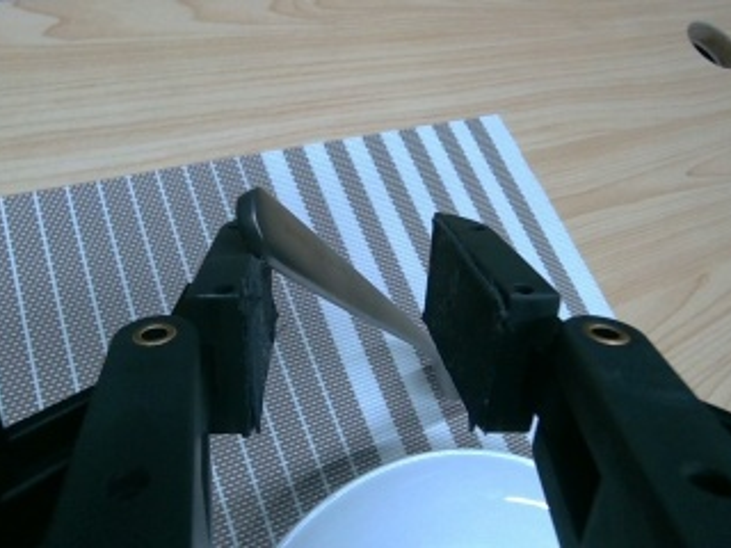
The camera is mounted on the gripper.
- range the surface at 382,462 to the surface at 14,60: 24.7 cm
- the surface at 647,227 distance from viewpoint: 30.7 cm
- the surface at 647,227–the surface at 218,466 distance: 27.3 cm
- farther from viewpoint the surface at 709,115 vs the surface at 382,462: The surface at 709,115
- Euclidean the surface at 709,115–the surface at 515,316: 38.7 cm
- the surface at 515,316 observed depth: 8.1 cm
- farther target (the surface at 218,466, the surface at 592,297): The surface at 592,297
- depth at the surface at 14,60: 21.8 cm
